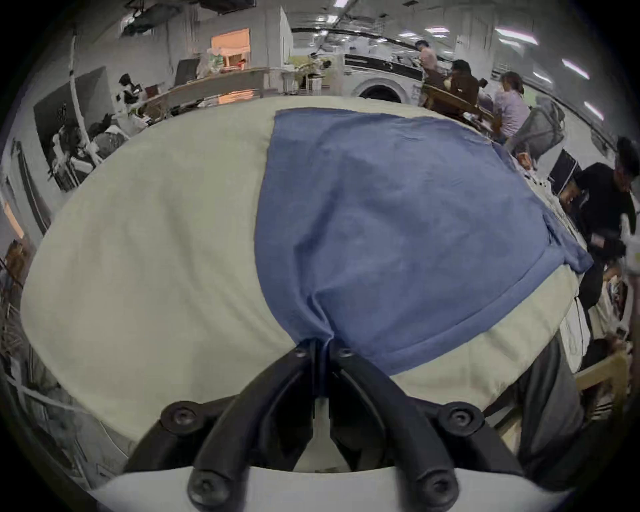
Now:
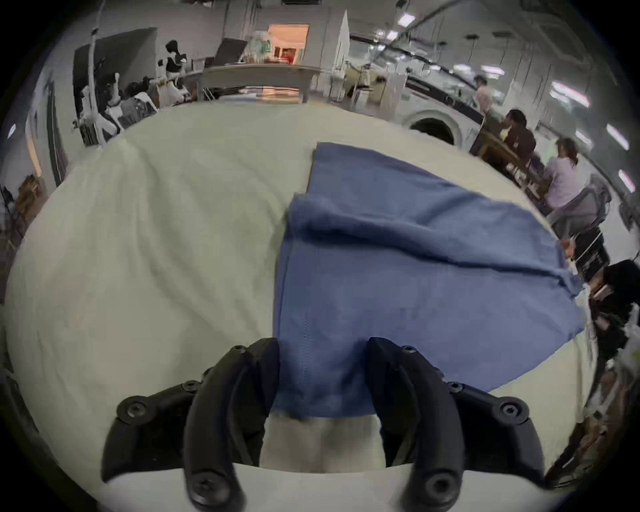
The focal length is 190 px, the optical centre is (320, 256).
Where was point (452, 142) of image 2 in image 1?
[399, 101]
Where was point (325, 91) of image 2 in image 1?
[279, 87]
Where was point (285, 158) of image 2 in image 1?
[257, 121]
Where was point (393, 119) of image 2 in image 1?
[341, 94]
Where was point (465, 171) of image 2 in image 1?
[396, 112]
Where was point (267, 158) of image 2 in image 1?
[247, 123]
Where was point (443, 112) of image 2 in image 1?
[383, 77]
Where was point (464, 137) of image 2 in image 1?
[409, 95]
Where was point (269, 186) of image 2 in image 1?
[251, 130]
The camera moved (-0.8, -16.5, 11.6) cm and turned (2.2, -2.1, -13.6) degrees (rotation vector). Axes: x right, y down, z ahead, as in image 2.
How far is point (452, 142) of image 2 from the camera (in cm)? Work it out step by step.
In image 1: (399, 101)
Lens distortion: too large to triangulate
Depth: about 89.4 cm
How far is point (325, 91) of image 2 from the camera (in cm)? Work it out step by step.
In image 1: (279, 87)
Lens distortion: too large to triangulate
Depth: about 400.9 cm
